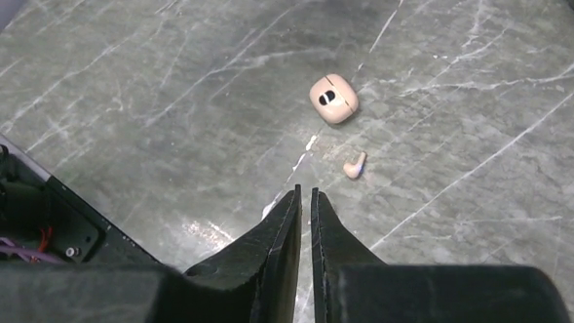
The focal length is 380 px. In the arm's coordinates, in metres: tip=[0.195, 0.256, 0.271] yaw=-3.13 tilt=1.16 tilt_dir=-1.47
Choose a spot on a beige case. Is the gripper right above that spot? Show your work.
Beige case: at (333, 98)
Where the gripper would land: (369, 236)
Error right in the image ≈ -0.030 m
Error up in the image ≈ 0.145 m
Image right, in the arm's axes = (cos(yaw), sin(yaw)) = (cos(-3.13), sin(-3.13)) = (-1.000, -0.012)
Image up, in the arm's axes = (-sin(yaw), cos(yaw)) = (0.012, -1.000)
Move = error right * image right + error up * image up = -0.030 * (-1.000, -0.012) + 0.145 * (0.012, -1.000) = (0.032, -0.145) m
Goal = tip + move = (0.195, 0.256) + (0.032, -0.145) = (0.227, 0.111) m
Length of the move = sqrt(0.032^2 + (-0.145)^2) = 0.148 m
Lined up (within 0.02 m)? 0.148 >= 0.02, so no
